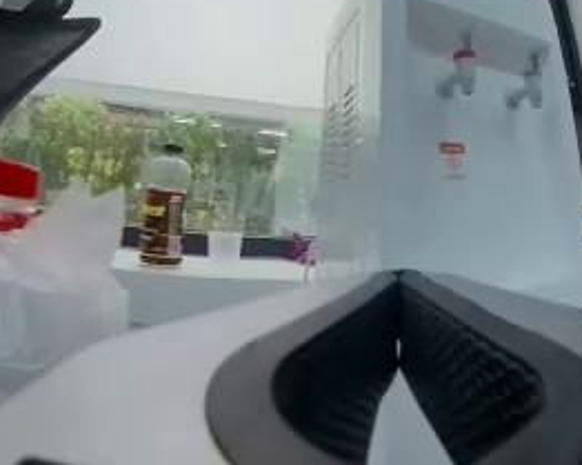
From this vantage point, how far off is the dispenser seen at 443,130? Roughly is fine.
Answer:
roughly 333 millimetres
In this picture, how far from the camera is the surface at 489,99? Roughly is fine.
Answer:
roughly 341 millimetres
Find which of the surface at 387,16 and the surface at 509,156 lies farther from the camera.
Answer:
the surface at 509,156
How much greater is the camera distance to the surface at 161,163 than to the surface at 512,87? Roughly is fine.
Answer:
roughly 348 millimetres
What's the camera depth reading for the surface at 203,205? Roughly is fine.
Answer:
roughly 1033 millimetres
Report the point-to-point distance between the dispenser seen at 443,130 and the surface at 489,99. Roughly is fine.
Answer:
roughly 91 millimetres
Tell me the distance between the camera and the surface at 383,7. Roughly is fine.
Answer:
roughly 288 millimetres
If you measured straight from the surface at 203,205 to the surface at 383,7 with a ruler, what would you get? Roughly is fine.
Answer:
roughly 836 millimetres
